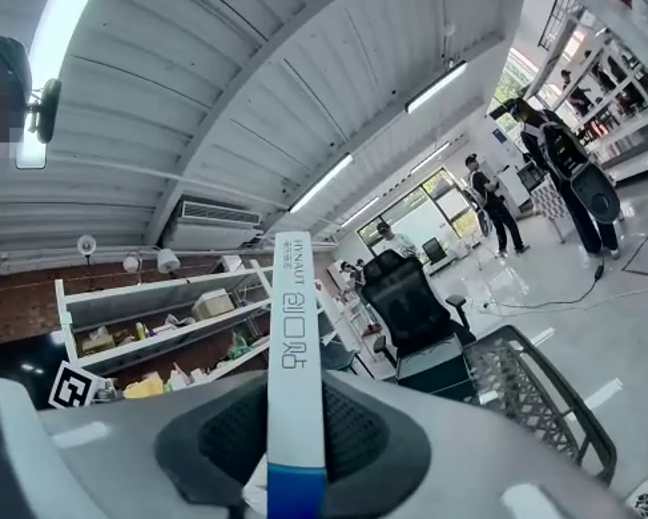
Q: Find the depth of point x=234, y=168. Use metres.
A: 2.117 m
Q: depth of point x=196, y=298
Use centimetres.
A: 196.7 cm
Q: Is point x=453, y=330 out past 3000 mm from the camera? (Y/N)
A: N
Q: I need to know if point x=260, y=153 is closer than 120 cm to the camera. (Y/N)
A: N
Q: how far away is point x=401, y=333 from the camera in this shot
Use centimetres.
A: 144.1 cm
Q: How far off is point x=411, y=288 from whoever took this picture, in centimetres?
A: 147.3 cm
